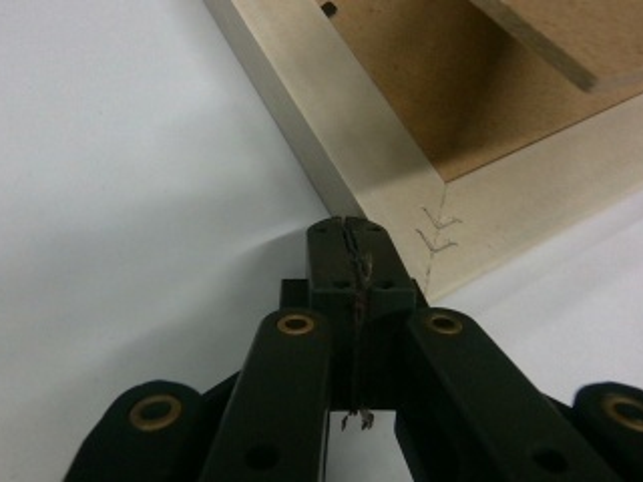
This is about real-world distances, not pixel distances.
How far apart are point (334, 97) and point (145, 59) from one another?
0.07m

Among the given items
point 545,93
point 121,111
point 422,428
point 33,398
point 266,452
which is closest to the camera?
point 266,452

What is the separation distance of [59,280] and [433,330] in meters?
0.10

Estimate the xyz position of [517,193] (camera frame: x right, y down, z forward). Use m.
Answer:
(0.067, -0.016, 0.151)

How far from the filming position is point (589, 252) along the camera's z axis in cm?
15.8

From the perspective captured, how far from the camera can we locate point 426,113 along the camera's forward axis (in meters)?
0.15

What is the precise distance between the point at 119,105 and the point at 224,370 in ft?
0.29

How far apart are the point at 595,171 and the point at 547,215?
33 mm

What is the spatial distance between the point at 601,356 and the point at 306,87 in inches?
5.14

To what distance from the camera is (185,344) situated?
11.8cm

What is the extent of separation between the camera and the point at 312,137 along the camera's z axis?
128 mm

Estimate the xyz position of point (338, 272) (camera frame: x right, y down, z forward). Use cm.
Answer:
(0.3, 0.6, 8.5)

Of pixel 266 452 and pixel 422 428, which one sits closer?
pixel 266 452

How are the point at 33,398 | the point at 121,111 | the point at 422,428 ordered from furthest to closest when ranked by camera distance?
the point at 121,111
the point at 33,398
the point at 422,428

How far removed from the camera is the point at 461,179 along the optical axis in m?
0.14

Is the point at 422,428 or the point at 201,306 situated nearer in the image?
the point at 422,428

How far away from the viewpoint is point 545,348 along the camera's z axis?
14.5cm

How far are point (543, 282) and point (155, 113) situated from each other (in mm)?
138

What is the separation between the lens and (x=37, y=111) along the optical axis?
0.13 m

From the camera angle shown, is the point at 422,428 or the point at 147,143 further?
the point at 147,143

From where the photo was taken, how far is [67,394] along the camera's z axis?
108mm

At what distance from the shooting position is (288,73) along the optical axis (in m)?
0.13

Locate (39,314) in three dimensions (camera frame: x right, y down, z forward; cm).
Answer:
(-7.5, 1.9, 11.1)
